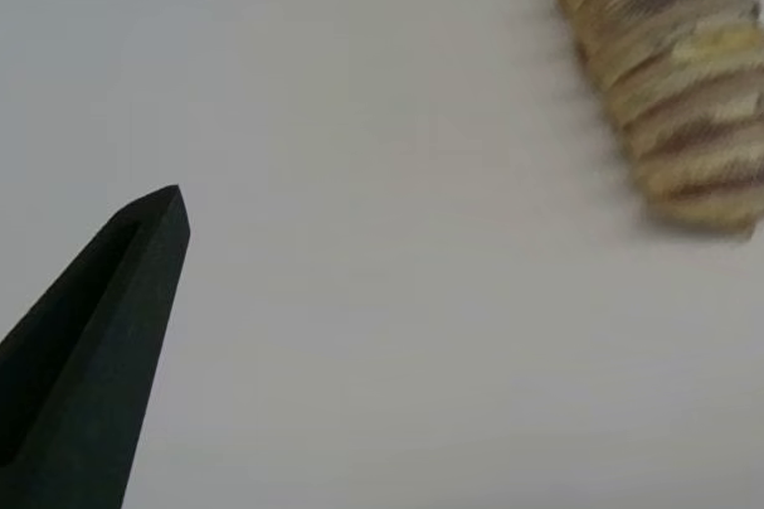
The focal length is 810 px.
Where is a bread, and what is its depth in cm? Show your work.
Location: (675, 49)
Opposite edges: (589, 86), (761, 11)
Apparent size = √((761 − 589)² + (86 − 11)²) = 188 px
Actual size ≈ 6.7 cm
Distance from the camera = focal length × actual size / apparent size = 810 × 6.7 / 188 = 28.9 cm
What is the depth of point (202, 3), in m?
0.346
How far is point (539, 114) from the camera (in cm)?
32.8
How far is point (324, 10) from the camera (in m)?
0.344
